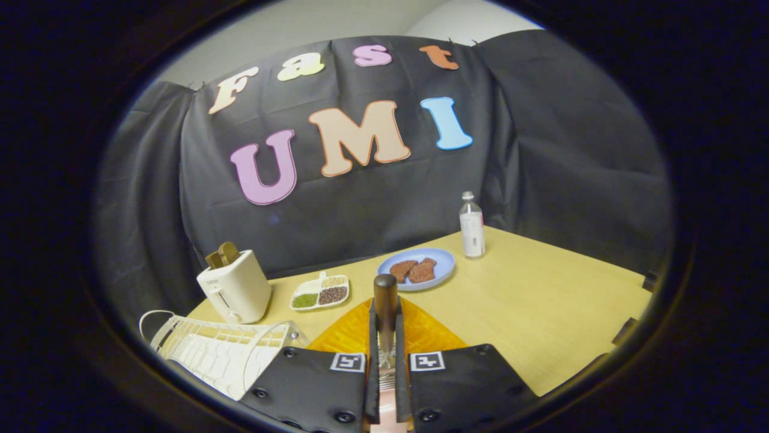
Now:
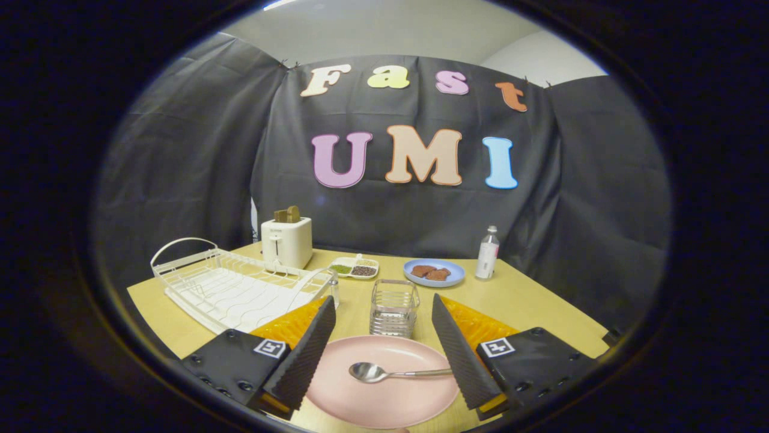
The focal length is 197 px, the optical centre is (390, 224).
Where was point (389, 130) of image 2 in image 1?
[311, 119]
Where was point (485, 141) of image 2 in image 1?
[424, 103]
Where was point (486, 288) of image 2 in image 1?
[485, 267]
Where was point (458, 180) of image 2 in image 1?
[406, 152]
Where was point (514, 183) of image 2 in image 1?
[469, 139]
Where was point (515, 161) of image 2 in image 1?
[462, 117]
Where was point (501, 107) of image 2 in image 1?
[432, 69]
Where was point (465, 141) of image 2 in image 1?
[401, 108]
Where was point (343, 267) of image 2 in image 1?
[309, 297]
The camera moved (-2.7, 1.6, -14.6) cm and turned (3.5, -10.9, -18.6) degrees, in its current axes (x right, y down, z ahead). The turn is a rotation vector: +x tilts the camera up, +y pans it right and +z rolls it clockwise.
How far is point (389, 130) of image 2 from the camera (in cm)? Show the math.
In image 1: (311, 119)
Lens distortion: too large to triangulate
Estimated depth ≈ 86.3 cm
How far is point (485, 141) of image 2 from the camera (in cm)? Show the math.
In image 1: (424, 103)
Lens distortion: too large to triangulate
Estimated depth ≈ 85.2 cm
